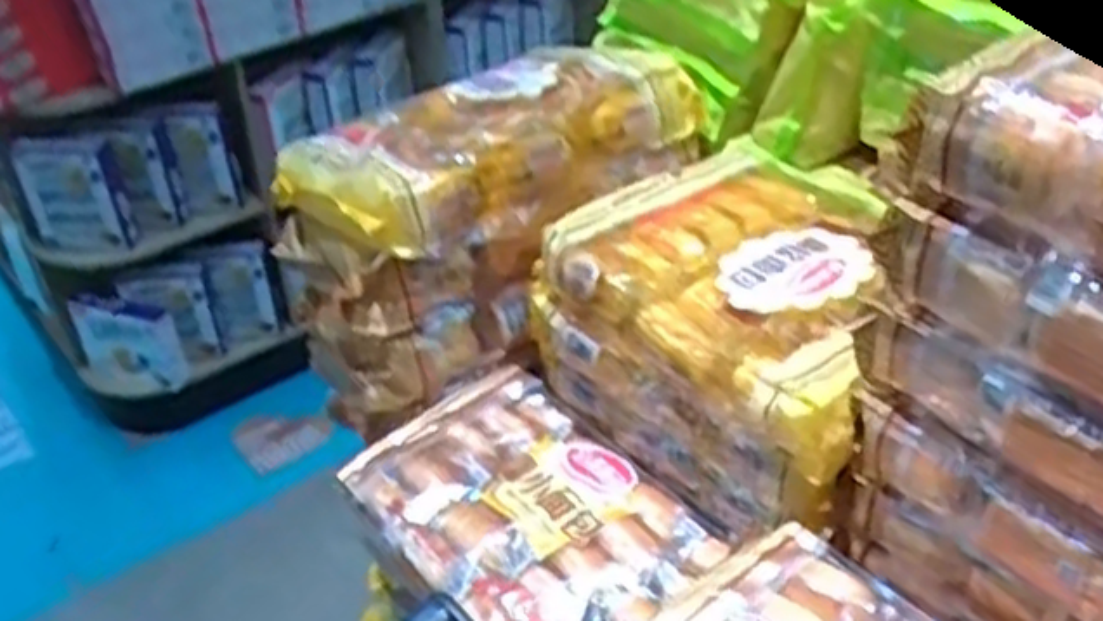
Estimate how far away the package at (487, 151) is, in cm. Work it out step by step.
Opposite edges: (308, 217), (687, 73)
Real size ~ 33.6 cm
Apparent size = sqrt((687 - 308)**2 + (217 - 73)**2) = 405 px
Focal length ~ 1160 px
Depth = focal length * real size / apparent size = 1160 * 33.6 / 405 = 96.2 cm
